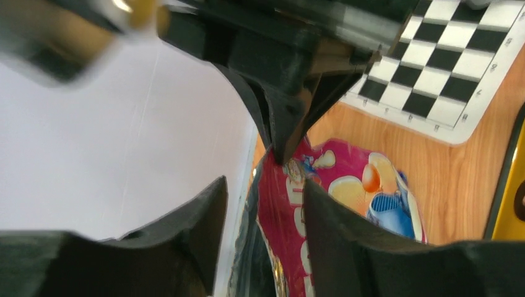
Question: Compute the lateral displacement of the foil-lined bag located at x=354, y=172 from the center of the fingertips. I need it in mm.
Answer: right 77 millimeters

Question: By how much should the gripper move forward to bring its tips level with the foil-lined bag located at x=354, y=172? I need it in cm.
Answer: 5.1 centimeters

